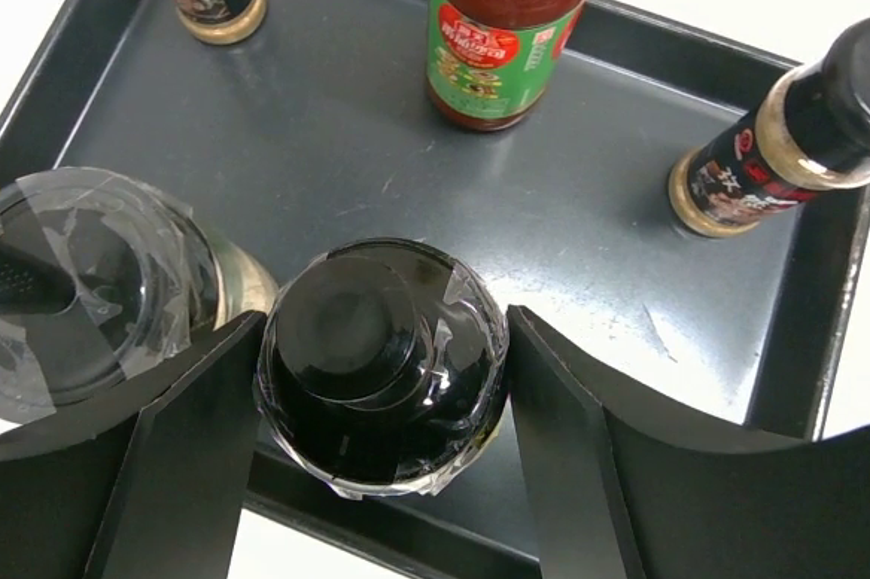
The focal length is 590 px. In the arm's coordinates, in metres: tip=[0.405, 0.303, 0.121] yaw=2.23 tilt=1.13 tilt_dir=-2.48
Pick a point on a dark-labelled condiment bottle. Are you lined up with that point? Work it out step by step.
Dark-labelled condiment bottle: pixel (382, 389)
Going straight down, the gripper lands at: (386, 322)
Gap right in the picture ≈ 0.002 m
Gap up in the picture ≈ -0.018 m
Picture right, in the arm's axes = (cos(yaw), sin(yaw)) = (cos(2.23), sin(2.23)) = (-0.612, 0.790)
Picture up, in the arm's axes = (-sin(yaw), cos(yaw)) = (-0.790, -0.612)
Move = gap right × picture right + gap up × picture up = 0.002 × (-0.612, 0.790) + (-0.018) × (-0.790, -0.612) = (0.013, 0.013) m
Target = tip + move = (0.405, 0.303) + (0.013, 0.013) = (0.418, 0.316) m
Length of the move = √(0.013² + 0.013²) = 0.018 m
Lined up (within 0.02 m)? 0.018 < 0.02, so yes
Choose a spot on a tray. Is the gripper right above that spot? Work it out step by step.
Tray: pixel (303, 137)
Going straight down, the gripper lands at: (386, 322)
Gap right in the picture ≈ -0.041 m
Gap up in the picture ≈ 0.094 m
Picture right, in the arm's axes = (cos(yaw), sin(yaw)) = (cos(2.23), sin(2.23)) = (-0.612, 0.790)
Picture up, in the arm's axes = (-sin(yaw), cos(yaw)) = (-0.790, -0.612)
Move = gap right × picture right + gap up × picture up = -0.041 × (-0.612, 0.790) + 0.094 × (-0.790, -0.612) = (-0.049, -0.090) m
Target = tip + move = (0.405, 0.303) + (-0.049, -0.090) = (0.356, 0.213) m
Length of the move = √((-0.049)² + (-0.090)²) = 0.102 m
Lined up (within 0.02 m)? 0.102 ≥ 0.02, so no
